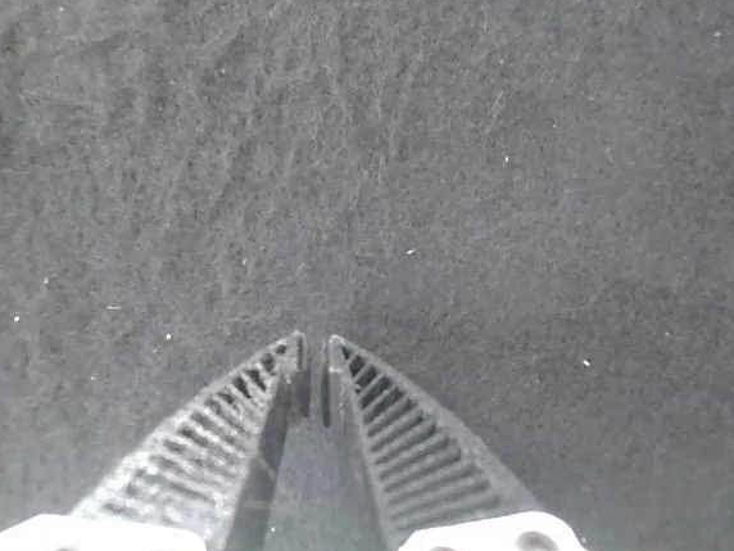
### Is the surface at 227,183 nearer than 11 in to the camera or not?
Yes.

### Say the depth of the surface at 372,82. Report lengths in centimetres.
Around 13.9 cm.

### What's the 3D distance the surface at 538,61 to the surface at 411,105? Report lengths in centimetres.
Around 3.1 cm.

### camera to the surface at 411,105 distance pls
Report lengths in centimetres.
Around 13.8 cm.

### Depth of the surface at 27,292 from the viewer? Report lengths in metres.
Around 0.141 m.

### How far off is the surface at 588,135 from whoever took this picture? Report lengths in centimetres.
Around 13.5 cm.

